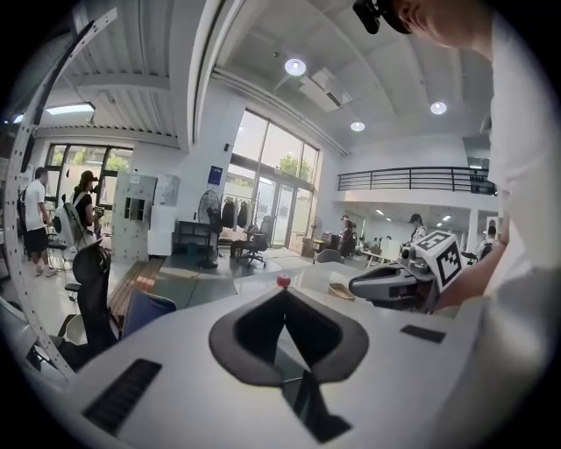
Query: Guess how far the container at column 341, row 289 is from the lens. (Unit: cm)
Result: Around 74.4 cm.
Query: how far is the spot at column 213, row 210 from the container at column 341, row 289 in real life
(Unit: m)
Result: Around 2.398 m.
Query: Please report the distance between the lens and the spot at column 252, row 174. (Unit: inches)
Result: Around 155.5 in.
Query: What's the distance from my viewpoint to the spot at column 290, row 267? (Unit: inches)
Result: Around 128.6 in.
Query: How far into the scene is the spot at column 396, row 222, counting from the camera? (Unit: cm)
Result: Around 547.9 cm.
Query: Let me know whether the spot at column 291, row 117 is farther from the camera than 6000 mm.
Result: Nope.
